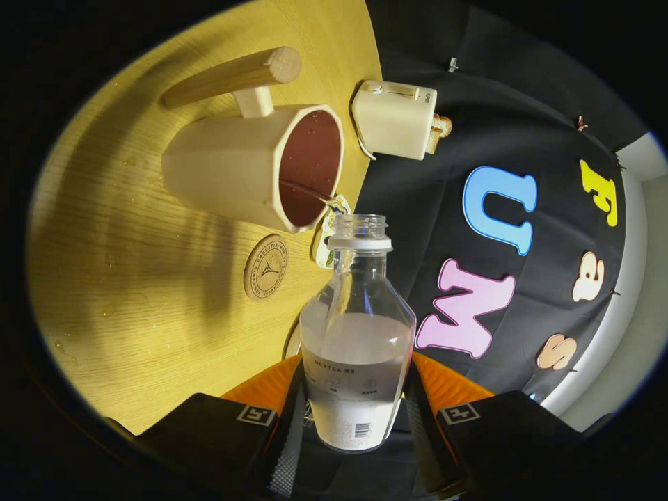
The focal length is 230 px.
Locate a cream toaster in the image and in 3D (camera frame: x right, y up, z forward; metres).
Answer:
[394,118], at (0.101, 0.277, 0.338)

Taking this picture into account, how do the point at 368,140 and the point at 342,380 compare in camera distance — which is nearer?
the point at 342,380

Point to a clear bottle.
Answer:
(357, 328)

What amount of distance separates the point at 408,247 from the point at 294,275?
0.45m

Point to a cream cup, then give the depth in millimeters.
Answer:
[253,163], 71 millimeters

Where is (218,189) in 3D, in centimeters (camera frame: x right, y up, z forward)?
(-4.9, 2.9, 8.4)

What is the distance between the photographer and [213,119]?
0.09m

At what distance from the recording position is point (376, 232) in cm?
10.3

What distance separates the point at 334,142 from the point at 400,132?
13.85 inches

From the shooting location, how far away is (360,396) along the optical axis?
0.295 feet

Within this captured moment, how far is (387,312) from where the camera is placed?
0.322ft

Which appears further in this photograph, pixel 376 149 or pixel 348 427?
pixel 376 149

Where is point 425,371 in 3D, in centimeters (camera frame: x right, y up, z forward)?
(4.7, -7.5, 9.9)

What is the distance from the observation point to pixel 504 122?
0.57 m

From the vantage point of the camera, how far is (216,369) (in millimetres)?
185

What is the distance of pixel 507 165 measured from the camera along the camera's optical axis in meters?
0.58

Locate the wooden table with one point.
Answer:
(138, 299)

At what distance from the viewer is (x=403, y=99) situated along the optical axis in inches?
12.07

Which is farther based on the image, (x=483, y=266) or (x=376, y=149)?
(x=483, y=266)

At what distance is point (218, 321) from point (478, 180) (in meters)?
0.81

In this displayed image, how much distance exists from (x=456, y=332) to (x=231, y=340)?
0.69m

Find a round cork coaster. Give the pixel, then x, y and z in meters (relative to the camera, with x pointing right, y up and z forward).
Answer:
(265,266), at (-0.074, -0.019, 0.236)
